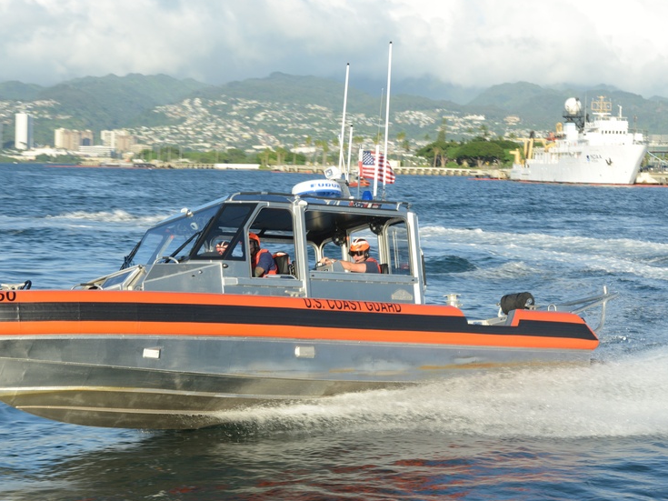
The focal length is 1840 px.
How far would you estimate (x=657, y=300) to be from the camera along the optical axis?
35.9m

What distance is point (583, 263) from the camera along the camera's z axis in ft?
158

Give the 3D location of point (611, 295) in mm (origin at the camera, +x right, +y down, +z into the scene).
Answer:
(3290, 539, 21845)

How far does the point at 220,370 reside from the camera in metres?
17.1

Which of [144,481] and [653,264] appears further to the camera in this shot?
[653,264]

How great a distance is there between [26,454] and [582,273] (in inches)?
1115

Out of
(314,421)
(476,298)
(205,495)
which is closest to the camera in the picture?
(205,495)

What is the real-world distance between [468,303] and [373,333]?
17.1 metres

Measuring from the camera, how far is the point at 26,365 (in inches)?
631

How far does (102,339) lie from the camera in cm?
1623

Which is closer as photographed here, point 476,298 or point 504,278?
point 476,298

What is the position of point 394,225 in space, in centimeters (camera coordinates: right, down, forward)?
(66, -27, 1978)

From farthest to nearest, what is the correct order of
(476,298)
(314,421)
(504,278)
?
(504,278) > (476,298) > (314,421)

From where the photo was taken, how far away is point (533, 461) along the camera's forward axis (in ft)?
57.0

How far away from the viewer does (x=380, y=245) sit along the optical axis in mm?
20043

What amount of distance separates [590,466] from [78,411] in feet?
15.6

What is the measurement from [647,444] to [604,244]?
39462 mm

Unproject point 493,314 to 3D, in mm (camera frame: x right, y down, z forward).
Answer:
(2824, 1123, 32470)

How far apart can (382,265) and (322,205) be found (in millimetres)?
1207

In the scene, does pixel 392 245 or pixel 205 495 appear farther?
pixel 392 245

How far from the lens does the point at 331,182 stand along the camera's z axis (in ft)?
69.3

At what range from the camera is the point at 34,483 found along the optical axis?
1601 cm

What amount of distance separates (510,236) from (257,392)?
4905 cm
